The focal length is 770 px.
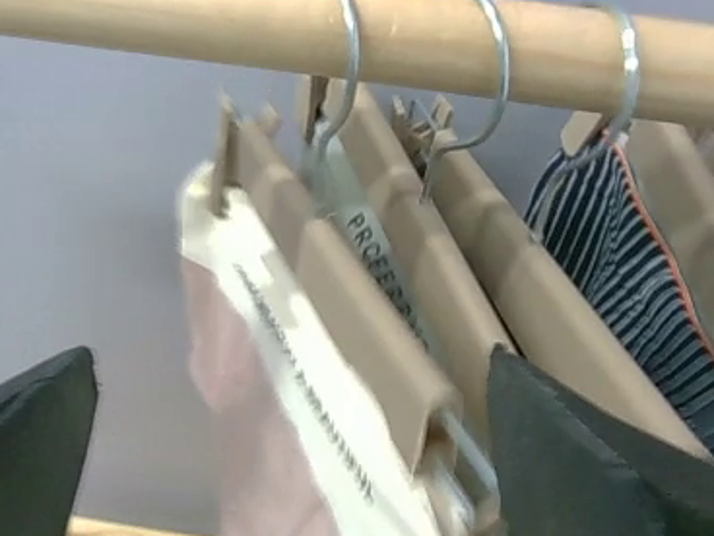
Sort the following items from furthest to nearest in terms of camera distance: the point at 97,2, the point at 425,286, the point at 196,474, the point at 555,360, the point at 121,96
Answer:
the point at 196,474
the point at 121,96
the point at 425,286
the point at 555,360
the point at 97,2

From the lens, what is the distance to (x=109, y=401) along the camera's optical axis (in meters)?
0.589

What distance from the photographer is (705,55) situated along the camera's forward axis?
8.04 inches

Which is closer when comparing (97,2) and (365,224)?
(97,2)

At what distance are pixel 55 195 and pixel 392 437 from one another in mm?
325

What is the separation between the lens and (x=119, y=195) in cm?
46.3

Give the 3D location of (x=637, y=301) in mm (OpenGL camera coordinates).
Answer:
(120, -15, -335)

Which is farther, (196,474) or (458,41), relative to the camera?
(196,474)

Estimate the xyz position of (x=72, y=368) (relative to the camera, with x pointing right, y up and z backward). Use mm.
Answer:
(-51, -18, -135)

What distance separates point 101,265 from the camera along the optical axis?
500 mm

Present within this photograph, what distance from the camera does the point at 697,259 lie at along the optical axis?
11.06 inches

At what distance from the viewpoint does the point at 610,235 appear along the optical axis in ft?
1.164

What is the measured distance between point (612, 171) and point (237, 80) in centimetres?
19.8

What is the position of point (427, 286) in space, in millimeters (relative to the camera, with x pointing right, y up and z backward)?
(23, -6, -257)

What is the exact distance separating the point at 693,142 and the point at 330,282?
162 millimetres

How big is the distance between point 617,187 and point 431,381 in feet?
0.603

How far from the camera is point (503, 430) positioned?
137 mm

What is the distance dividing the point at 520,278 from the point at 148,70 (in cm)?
25.3

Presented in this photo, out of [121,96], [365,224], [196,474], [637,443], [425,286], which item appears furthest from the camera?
[196,474]

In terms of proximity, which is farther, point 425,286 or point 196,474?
point 196,474

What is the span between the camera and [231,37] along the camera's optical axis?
0.207 metres

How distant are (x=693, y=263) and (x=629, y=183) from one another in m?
0.069

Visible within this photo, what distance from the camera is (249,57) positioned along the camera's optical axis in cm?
21.2
